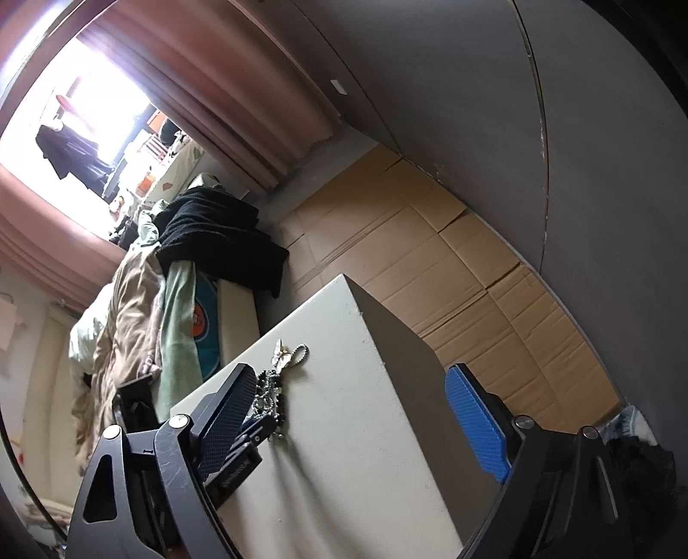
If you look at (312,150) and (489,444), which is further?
(312,150)

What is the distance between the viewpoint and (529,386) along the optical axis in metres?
0.468

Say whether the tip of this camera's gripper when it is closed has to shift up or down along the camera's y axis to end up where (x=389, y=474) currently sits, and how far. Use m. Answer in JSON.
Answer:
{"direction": "down", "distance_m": 0.103}

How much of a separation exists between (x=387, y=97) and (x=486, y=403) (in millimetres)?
849

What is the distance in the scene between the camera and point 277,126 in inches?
48.64

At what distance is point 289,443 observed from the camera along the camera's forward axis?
23.7cm

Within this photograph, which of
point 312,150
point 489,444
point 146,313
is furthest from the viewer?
point 312,150

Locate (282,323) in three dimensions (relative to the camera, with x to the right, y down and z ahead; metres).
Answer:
(-0.079, 0.034, 0.312)

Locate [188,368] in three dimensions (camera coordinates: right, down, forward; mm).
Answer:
(-374, 171, 525)

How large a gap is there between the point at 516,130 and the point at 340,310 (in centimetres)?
38.6

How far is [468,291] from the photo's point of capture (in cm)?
64.9

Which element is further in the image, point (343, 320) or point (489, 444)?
point (343, 320)

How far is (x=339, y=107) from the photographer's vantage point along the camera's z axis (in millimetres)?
1233

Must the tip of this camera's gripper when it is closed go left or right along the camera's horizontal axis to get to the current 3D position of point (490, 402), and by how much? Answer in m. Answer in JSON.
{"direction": "right", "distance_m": 0.050}

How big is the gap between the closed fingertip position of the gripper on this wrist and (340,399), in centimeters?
11.4

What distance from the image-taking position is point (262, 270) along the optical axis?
1.038m

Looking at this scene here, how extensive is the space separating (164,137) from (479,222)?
1881mm

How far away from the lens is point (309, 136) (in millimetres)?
1353

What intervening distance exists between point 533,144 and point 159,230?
1.392m

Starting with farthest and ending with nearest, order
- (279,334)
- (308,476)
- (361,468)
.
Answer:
1. (279,334)
2. (308,476)
3. (361,468)

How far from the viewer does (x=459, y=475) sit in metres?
0.176

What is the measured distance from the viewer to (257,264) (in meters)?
1.021

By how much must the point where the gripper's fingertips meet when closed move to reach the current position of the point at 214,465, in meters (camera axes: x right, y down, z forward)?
(-0.046, 0.021, -0.062)

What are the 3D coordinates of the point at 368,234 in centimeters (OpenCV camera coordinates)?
(7.3, -22.1, 93.9)

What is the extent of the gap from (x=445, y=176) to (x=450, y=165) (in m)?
0.098

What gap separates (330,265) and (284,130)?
0.936 m

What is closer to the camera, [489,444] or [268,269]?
[489,444]
